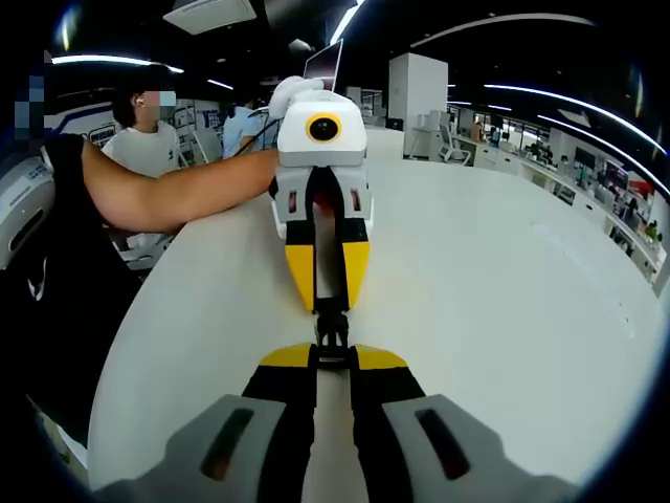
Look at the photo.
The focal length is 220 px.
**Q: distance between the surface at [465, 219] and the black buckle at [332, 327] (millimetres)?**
265

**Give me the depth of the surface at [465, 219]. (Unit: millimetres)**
285

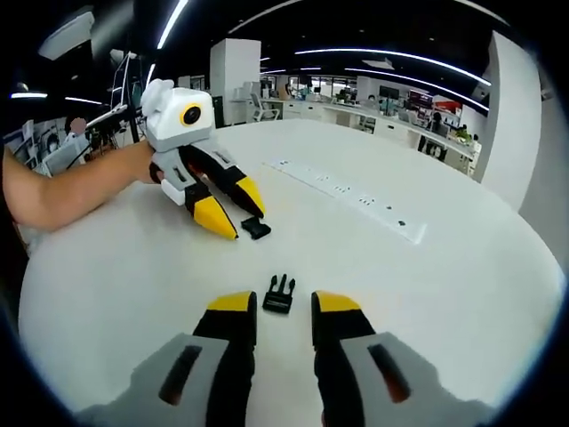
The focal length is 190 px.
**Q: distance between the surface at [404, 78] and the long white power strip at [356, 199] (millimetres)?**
5771

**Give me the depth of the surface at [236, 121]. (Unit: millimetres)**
4071

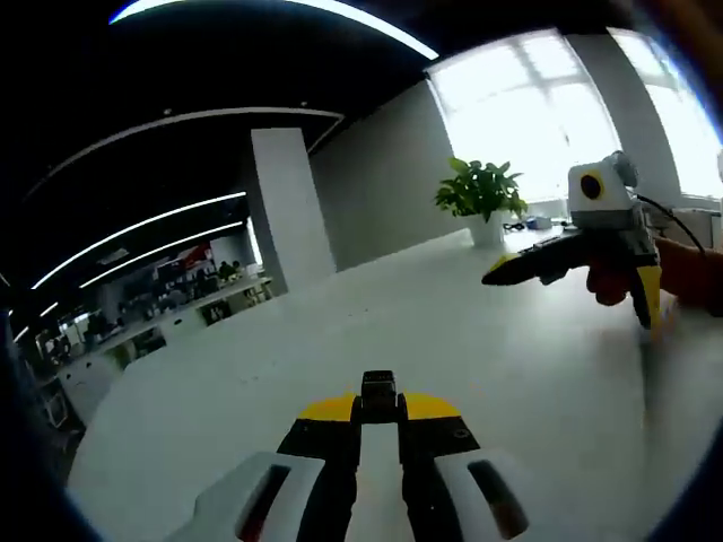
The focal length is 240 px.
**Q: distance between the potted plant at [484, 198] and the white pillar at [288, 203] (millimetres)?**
2218

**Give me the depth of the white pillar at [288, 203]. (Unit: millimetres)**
2427

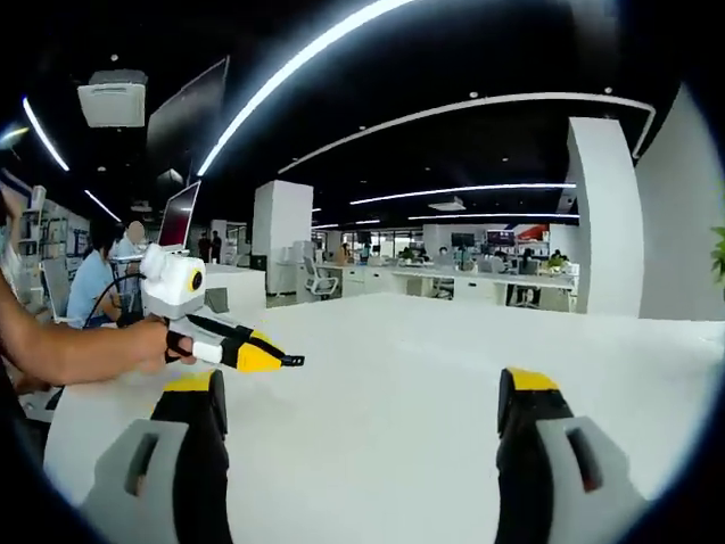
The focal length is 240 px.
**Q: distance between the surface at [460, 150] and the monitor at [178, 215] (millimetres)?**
3593

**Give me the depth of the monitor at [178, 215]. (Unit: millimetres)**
675

